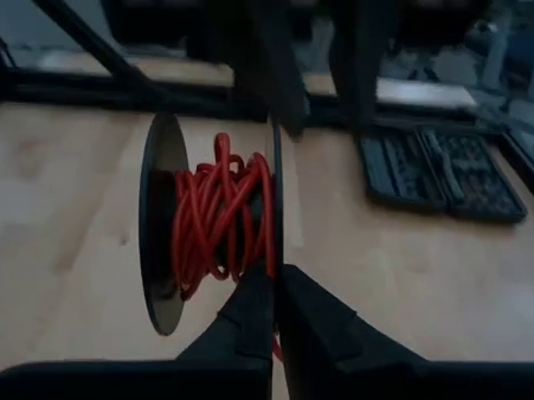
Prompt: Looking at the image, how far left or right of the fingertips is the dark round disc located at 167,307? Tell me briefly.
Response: Close to 3.4 centimeters left.

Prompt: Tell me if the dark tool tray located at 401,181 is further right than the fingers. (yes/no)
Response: yes

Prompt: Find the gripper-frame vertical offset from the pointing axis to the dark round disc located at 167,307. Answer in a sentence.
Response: Nudge it 1.8 centimeters down.

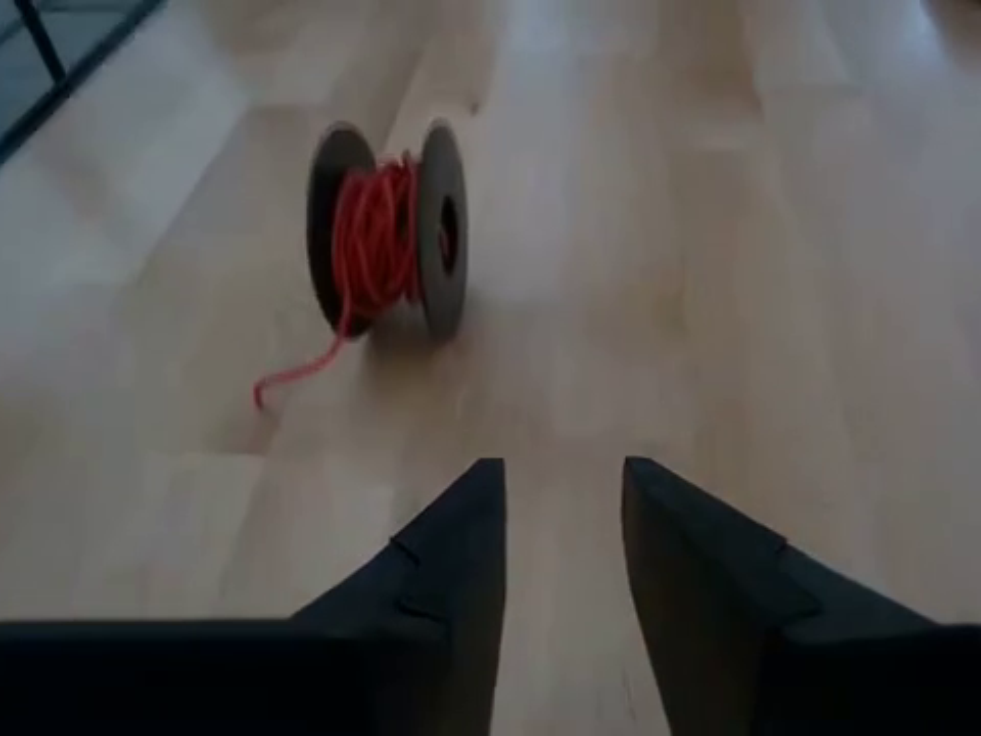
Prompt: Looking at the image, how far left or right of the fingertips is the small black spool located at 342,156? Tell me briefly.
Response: Close to 5.9 centimeters left.

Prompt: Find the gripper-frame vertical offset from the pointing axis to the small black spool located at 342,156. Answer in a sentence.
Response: Nudge it 4.6 centimeters up.

